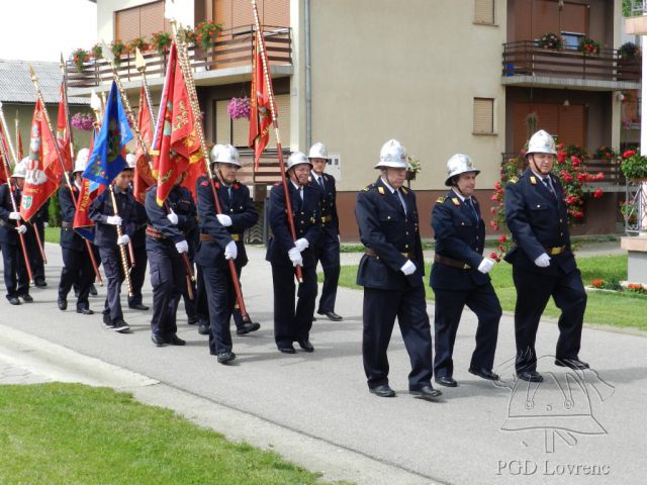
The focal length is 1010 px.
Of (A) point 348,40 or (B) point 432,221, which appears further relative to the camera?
(A) point 348,40

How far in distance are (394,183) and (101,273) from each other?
1189 centimetres

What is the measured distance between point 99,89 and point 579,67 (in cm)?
1522

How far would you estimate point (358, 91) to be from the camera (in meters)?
26.4

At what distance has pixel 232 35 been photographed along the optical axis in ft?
87.9

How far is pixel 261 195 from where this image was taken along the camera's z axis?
84.9 feet

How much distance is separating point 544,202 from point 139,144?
19.3 ft

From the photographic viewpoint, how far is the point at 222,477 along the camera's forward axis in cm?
566

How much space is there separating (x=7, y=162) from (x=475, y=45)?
1549cm

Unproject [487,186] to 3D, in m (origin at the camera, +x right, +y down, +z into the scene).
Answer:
(4.72, -1.61, 29.05)

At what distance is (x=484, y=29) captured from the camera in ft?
93.1

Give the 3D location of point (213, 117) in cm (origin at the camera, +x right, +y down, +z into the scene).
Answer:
(-316, -360, 2916)

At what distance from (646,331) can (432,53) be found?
57.4 ft

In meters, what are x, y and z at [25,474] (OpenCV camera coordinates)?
(-1.66, 1.29, 5.63)

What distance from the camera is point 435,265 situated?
8.59 meters

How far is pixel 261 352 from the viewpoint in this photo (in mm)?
10242

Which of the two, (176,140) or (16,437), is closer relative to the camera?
(16,437)

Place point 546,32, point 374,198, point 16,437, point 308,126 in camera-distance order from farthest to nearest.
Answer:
point 546,32 > point 308,126 > point 374,198 > point 16,437

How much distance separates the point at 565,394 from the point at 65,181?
9.04 metres

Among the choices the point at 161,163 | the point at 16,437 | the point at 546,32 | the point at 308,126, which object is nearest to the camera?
the point at 16,437

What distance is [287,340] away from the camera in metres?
10.1

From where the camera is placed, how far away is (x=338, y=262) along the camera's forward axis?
12438mm

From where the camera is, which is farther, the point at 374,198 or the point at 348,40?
the point at 348,40
